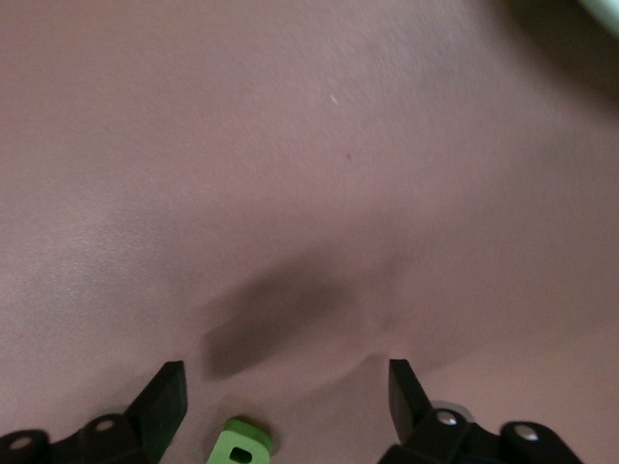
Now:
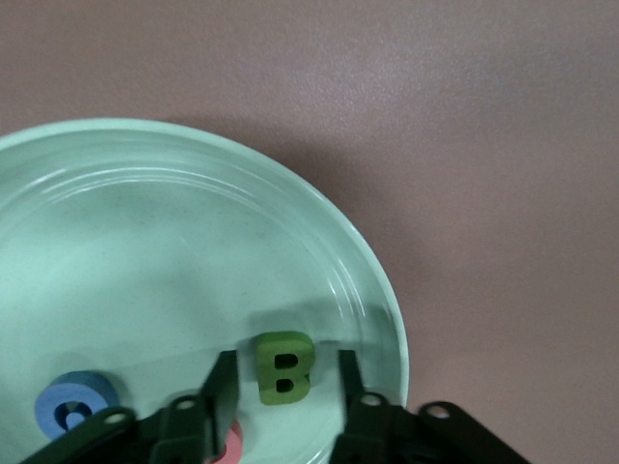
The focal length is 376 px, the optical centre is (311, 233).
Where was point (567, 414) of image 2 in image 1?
out of view
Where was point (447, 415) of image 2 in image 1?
on the gripper
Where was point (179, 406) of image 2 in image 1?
on the gripper
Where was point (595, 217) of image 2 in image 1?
out of view
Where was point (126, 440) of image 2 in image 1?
on the gripper
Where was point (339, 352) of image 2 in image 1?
on the gripper
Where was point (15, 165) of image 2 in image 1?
out of view
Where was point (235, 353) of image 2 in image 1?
on the gripper
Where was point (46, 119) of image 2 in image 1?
out of view
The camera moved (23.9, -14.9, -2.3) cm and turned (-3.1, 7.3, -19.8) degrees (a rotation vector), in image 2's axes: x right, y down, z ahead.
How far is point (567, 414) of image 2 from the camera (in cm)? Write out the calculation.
Match in image 1: out of view, so can't triangulate
Depth by eye ~ 18.5 cm
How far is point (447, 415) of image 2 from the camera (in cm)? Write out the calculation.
Match in image 1: it moves with the camera, so can't triangulate
Depth by eye ~ 10.4 cm
